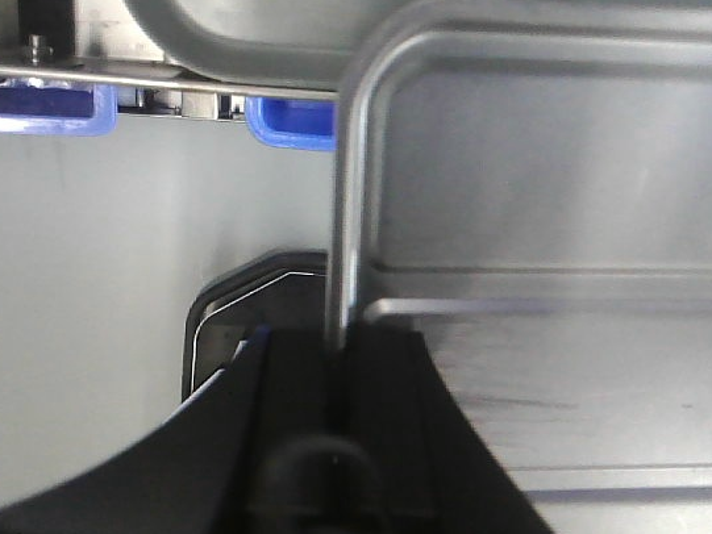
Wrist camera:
dark rounded plate pixel ... 233,305
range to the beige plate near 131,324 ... Not in this picture
pixel of the flat grey floor ... 49,279
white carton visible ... No
